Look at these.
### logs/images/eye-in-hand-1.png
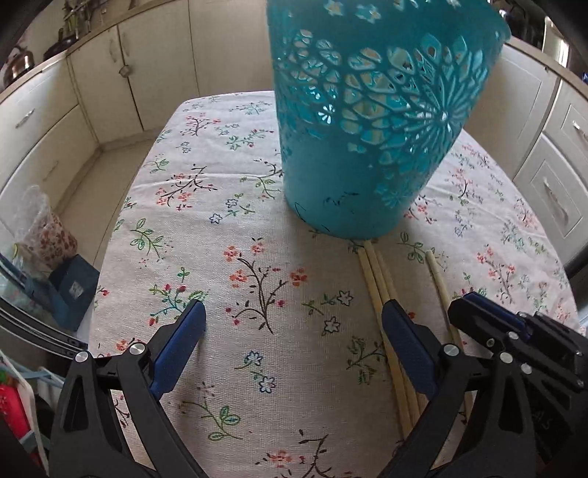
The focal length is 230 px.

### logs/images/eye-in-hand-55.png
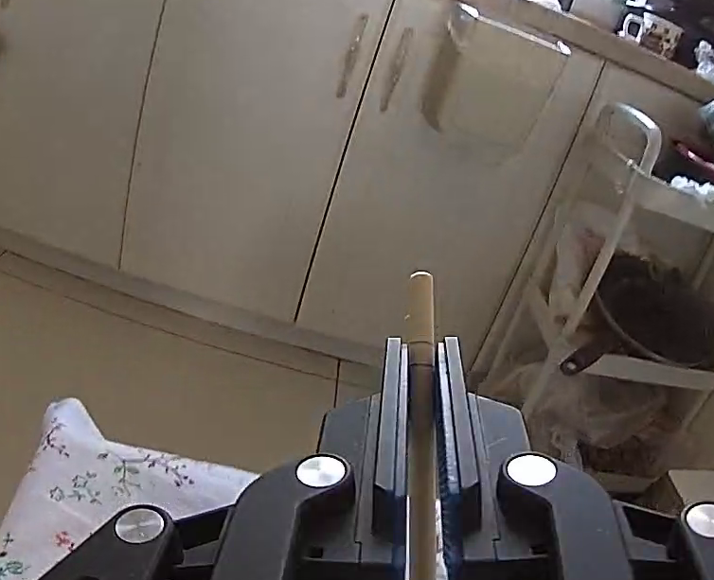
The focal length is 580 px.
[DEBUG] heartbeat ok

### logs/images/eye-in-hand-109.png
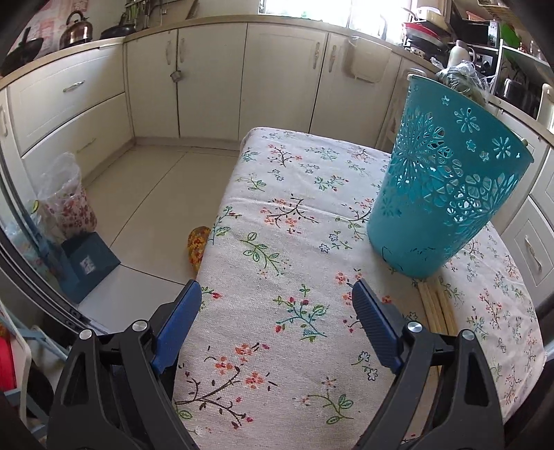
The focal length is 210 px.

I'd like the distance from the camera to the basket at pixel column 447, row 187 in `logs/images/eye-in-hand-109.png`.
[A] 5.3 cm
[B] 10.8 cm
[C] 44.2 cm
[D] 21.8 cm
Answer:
[B] 10.8 cm
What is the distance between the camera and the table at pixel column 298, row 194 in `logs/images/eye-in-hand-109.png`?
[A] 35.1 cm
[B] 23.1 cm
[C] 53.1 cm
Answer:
[B] 23.1 cm
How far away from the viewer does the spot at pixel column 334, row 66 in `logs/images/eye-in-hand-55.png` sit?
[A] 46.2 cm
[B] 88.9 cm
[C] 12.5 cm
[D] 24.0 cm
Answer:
[B] 88.9 cm
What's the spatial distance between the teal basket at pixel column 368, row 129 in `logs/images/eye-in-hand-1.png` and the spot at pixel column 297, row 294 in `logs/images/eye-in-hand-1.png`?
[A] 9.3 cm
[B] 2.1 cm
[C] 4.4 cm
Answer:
[A] 9.3 cm
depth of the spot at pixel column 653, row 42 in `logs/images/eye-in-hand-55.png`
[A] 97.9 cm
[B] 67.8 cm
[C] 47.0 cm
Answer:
[A] 97.9 cm
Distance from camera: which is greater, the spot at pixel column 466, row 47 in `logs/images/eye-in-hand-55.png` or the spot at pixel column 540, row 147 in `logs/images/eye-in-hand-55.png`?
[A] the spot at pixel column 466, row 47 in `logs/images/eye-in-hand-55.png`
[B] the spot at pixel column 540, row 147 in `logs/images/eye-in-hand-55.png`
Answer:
[B] the spot at pixel column 540, row 147 in `logs/images/eye-in-hand-55.png`
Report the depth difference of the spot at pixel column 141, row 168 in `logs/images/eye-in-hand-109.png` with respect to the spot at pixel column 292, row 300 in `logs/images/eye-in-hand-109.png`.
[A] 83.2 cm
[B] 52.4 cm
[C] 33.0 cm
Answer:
[A] 83.2 cm
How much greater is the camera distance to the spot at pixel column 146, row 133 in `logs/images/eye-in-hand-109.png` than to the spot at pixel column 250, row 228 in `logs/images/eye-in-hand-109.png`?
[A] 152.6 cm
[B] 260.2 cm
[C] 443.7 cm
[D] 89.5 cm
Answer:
[D] 89.5 cm
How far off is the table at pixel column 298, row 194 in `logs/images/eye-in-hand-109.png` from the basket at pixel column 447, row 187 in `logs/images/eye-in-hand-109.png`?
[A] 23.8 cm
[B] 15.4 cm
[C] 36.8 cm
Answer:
[B] 15.4 cm
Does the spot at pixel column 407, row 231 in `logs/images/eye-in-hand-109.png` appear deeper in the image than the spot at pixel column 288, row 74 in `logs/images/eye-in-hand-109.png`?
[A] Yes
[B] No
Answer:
[B] No
